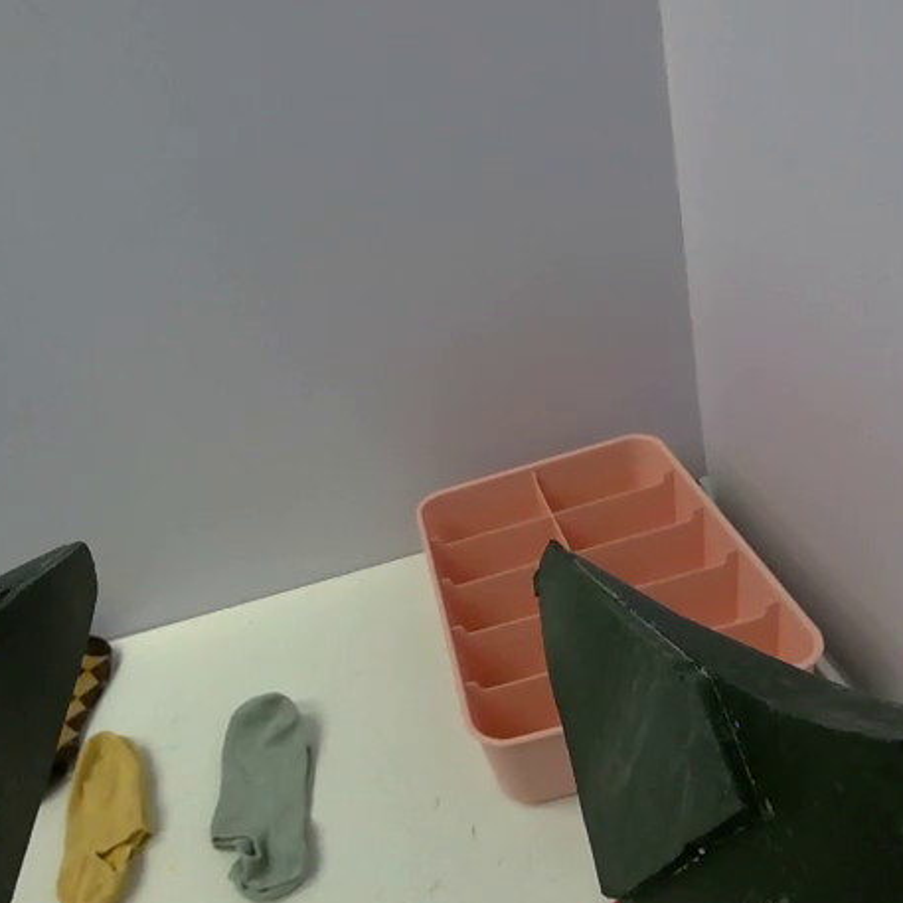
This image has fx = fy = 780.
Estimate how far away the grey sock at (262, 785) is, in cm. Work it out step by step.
Physical size ≈ 16.5 cm
Edge pixels: (258, 899), (266, 694)
Apparent size = √((266 - 258)² + (899 - 694)²) = 205 px
Depth = focal length × physical size / apparent size = 780 × 16.5 / 205 = 62.8 cm
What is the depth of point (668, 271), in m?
0.675
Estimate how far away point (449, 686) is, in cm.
65.8
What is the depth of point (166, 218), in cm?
62.9
